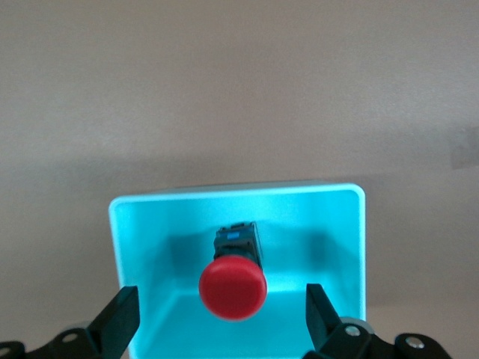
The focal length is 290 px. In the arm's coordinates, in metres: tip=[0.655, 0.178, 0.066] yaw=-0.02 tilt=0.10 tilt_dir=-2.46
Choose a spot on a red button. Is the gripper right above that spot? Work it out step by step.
Red button: at (233, 288)
Spot straight below the gripper: (223, 292)
Error right in the image: about 0.006 m
Error up in the image: about 0.005 m
Image right, in the arm's axes = (cos(yaw), sin(yaw)) = (cos(-0.02), sin(-0.02)) = (1.000, -0.020)
Image up, in the arm's axes = (-sin(yaw), cos(yaw)) = (0.020, 1.000)
Move = error right * image right + error up * image up = 0.006 * (1.000, -0.020) + 0.005 * (0.020, 1.000) = (0.006, 0.005) m
New position = tip + move = (0.655, 0.178) + (0.006, 0.005) = (0.661, 0.183) m
Length of the move = sqrt(0.006^2 + 0.005^2) = 0.008 m
Lined up (within 0.02 m)? 0.008 < 0.02, so yes
